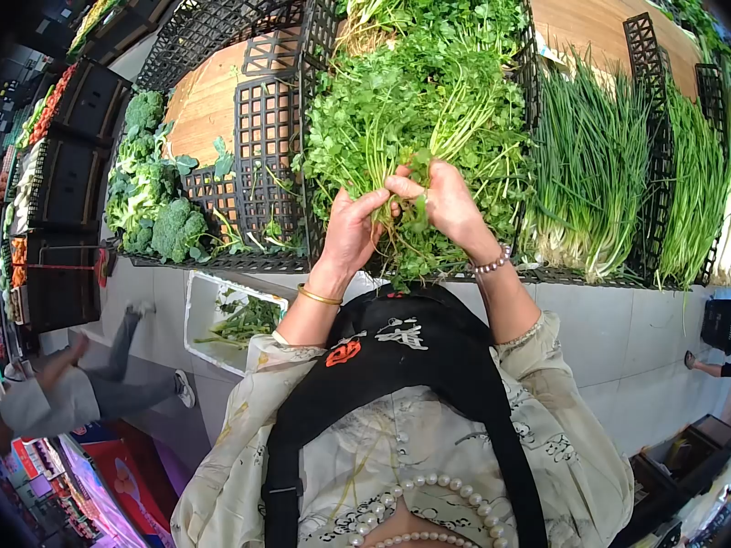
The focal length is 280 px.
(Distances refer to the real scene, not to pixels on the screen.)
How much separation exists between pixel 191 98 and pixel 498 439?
31.66 inches

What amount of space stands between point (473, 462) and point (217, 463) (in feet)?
0.650

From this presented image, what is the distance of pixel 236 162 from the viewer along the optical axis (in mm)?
512

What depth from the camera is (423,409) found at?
214mm

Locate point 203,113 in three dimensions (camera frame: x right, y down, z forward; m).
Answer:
(-0.371, -0.365, 0.483)

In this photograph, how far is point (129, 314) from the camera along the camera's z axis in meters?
1.236

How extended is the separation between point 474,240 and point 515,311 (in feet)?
0.336

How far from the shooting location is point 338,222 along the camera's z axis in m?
0.321

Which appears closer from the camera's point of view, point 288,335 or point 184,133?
point 288,335

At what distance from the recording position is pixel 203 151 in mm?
525

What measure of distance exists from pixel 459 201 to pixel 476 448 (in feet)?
0.764

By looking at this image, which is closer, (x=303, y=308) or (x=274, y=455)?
(x=274, y=455)

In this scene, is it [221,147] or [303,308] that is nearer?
[303,308]

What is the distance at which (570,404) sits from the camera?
20.3 cm

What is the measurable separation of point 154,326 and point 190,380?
481 millimetres

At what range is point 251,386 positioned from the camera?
0.314 metres

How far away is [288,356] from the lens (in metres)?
0.335

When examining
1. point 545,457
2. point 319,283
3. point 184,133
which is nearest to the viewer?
point 545,457

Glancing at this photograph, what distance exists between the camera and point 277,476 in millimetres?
159

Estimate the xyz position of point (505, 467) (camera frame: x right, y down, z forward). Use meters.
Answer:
(0.100, 0.139, 0.148)

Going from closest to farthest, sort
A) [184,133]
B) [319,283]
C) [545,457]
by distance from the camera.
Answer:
[545,457], [319,283], [184,133]

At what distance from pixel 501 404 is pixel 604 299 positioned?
5.136 ft

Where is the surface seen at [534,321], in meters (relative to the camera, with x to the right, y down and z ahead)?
(0.208, 0.058, 0.298)
